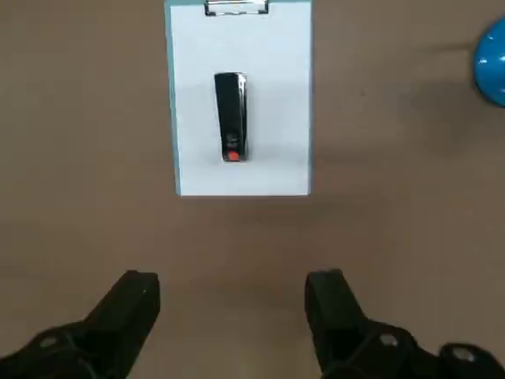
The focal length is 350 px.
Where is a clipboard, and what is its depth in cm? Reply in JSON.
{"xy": [174, 102], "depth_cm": 54.4}
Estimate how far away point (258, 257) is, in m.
0.589
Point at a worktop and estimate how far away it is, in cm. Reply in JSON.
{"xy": [57, 173], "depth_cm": 57.7}
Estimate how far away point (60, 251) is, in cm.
60.5
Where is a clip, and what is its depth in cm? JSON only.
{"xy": [236, 7], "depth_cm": 50.9}
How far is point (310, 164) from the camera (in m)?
0.553
